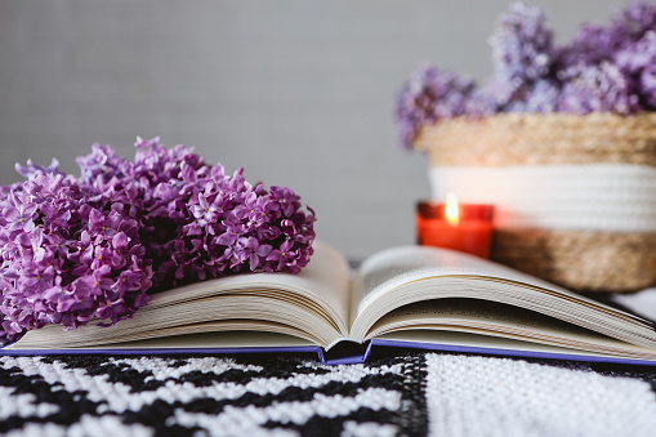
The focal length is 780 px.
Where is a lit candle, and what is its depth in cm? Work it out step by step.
Pixel: (455, 226)
Opposite edges: (416, 218), (491, 233)
Apparent span = sqrt((491 - 416)**2 + (233 - 218)**2) = 76 px
Actual span ~ 5.6 cm
Distance from the camera = focal length * actual span / apparent span = 780 * 5.6 / 76 = 57.5 cm
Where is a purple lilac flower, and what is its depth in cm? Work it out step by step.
Pixel: (197, 213)
Opposite edges: (79, 161), (311, 254)
Apparent span = sqrt((311 - 79)**2 + (254 - 161)**2) = 250 px
Actual span ~ 12.9 cm
Distance from the camera = focal length * actual span / apparent span = 780 * 12.9 / 250 = 40.2 cm
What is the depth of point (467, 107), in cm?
57.3
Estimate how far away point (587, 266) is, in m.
0.559
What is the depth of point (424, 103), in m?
0.600
